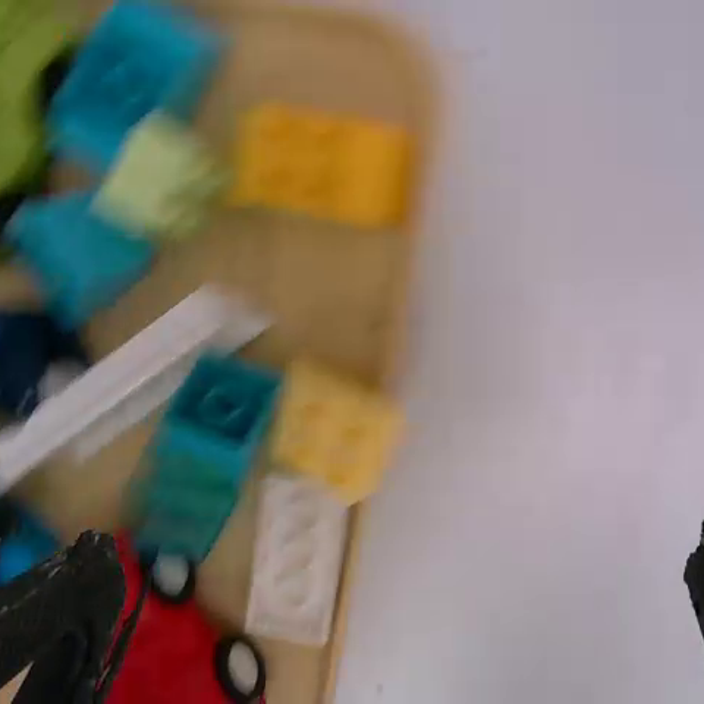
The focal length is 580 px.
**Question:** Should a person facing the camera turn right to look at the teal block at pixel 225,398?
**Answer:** Yes

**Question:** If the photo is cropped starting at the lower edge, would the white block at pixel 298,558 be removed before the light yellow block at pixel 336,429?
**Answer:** Yes

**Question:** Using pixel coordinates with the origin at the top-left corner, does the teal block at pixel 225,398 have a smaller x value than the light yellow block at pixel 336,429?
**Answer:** Yes

